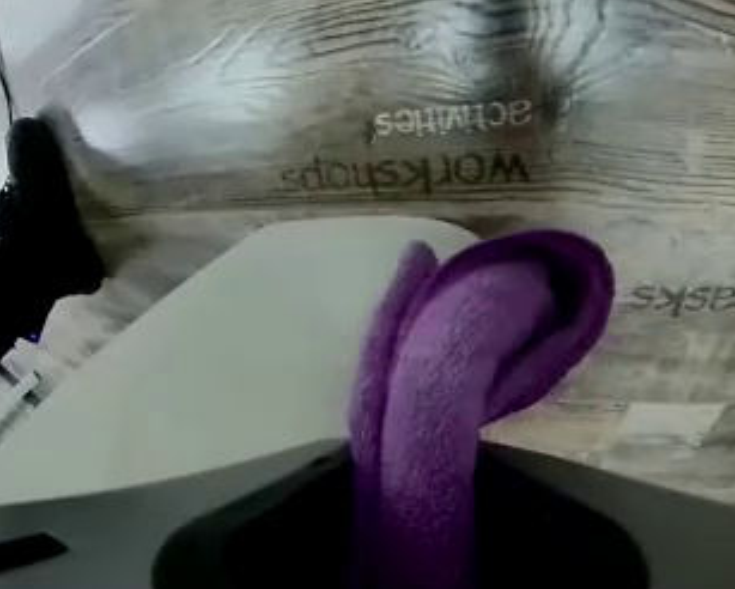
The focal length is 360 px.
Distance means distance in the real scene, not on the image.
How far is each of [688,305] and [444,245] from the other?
197 mm

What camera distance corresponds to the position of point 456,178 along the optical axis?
228mm

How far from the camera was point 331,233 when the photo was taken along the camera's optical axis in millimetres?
263

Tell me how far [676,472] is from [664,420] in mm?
131

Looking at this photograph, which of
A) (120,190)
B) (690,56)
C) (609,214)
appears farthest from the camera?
(120,190)

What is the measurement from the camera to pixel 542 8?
0.479 feet

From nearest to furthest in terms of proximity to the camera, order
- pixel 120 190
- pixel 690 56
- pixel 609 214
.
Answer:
pixel 690 56, pixel 609 214, pixel 120 190

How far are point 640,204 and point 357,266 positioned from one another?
18.5 centimetres

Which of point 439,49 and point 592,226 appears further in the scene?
point 592,226

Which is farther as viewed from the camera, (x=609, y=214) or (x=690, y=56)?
(x=609, y=214)

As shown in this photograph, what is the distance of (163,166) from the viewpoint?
0.329 m

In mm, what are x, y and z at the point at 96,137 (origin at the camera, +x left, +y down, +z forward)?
(316, -172, 347)

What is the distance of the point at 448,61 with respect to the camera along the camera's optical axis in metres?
0.183

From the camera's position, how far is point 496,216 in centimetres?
23.3

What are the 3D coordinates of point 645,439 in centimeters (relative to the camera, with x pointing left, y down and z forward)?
(-29.6, 16.5, 31.7)

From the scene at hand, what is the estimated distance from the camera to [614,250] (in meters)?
0.213

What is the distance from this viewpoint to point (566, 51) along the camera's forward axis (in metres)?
0.155

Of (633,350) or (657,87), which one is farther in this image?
(633,350)

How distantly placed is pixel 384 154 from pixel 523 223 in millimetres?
107

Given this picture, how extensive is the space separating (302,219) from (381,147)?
98 mm

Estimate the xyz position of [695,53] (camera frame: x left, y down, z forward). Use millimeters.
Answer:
(-175, -128, 124)

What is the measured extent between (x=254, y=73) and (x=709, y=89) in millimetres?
297

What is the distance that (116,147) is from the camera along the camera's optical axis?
0.343 metres
